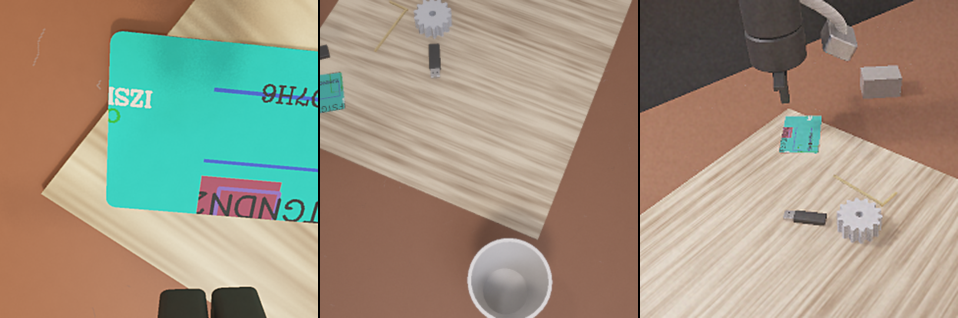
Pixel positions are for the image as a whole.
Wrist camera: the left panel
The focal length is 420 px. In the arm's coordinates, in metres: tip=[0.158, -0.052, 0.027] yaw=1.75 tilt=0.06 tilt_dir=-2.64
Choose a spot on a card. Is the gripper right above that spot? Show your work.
Card: pixel (252, 128)
Going straight down, the gripper lands at: (196, 196)
Offset right in the image ≈ 0.016 m
Offset up in the image ≈ 0.022 m
Image right, in the arm's axes = (cos(yaw), sin(yaw)) = (cos(1.75), sin(1.75)) = (-0.178, 0.984)
Image up, in the arm's axes = (-sin(yaw), cos(yaw)) = (-0.984, -0.178)
Move = offset right × image right + offset up × image up = 0.016 × (-0.178, 0.984) + 0.022 × (-0.984, -0.178) = (-0.024, 0.012) m
Target = tip + move = (0.158, -0.052) + (-0.024, 0.012) = (0.134, -0.040) m
Distance to move = √((-0.024)² + 0.012²) = 0.027 m
Lined up (within 0.02 m)? 0.027 ≥ 0.02, so no
